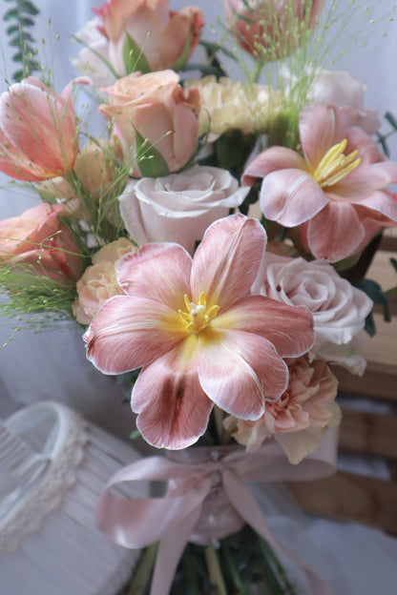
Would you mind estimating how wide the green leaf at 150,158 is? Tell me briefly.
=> 0.5 inches or so.
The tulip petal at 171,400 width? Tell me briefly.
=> The tulip petal at 171,400: about 1.3 inches.
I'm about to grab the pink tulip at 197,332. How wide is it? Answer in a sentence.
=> My estimate is 3.9 inches.
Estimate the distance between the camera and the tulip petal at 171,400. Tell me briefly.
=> Depth: 12.7 inches.
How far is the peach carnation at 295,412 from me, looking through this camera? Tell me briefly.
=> About 15.1 inches from the camera.
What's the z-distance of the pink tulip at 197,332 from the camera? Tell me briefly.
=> Roughly 13.3 inches from the viewpoint.
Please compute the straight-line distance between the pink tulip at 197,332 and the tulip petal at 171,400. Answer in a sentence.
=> My estimate is 1.3 inches.
